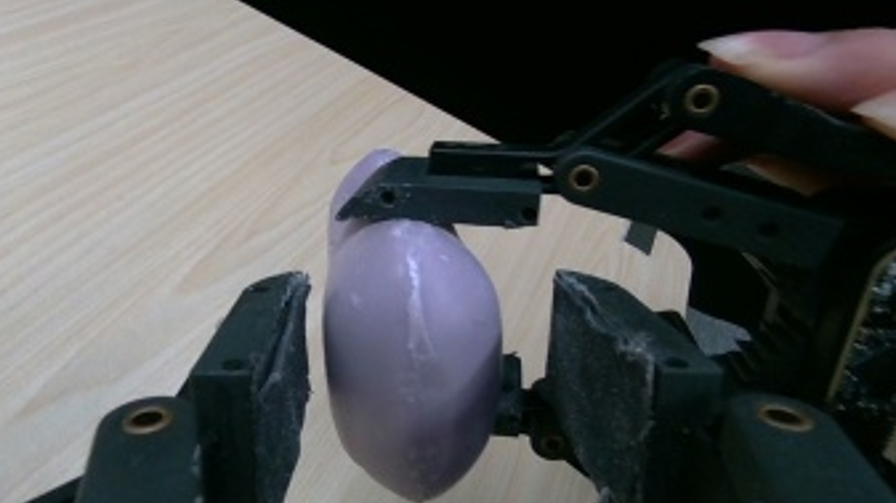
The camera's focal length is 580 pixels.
Please tell me the depth of the purple soap bar as seen from the camera. Measure in millimeters. Leave out the unit.
Answer:
97
Would a ruler show the purple soap bar as wider than 10mm? Answer yes or no.
Answer:
yes
What's the biggest dimension of the purple soap bar (millimeters)? Leave out the unit.
Answer:
51
